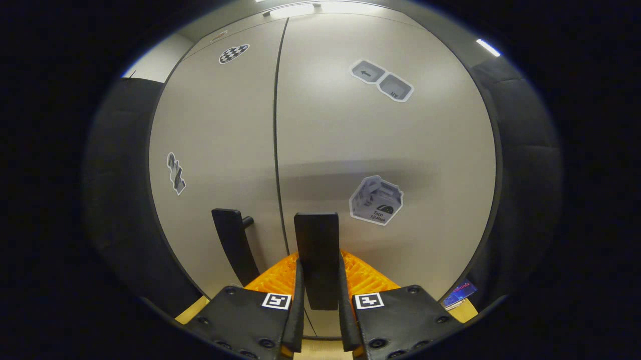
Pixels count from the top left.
Give the depth of point (240, 90) relative to the camera.
4.9 in
How far from the camera would you say point (377, 241) is?
5.3 in
Can you tell how far point (285, 144) is from the camera?
5.1 in
Distance of point (279, 80) from the lens?
4.8 in
Depth to point (325, 156), please.
5.1 in
What's the distance to point (227, 114) from the camera position?
5.1 in
I want to know how far point (380, 81) is from the camera.
4.5 in
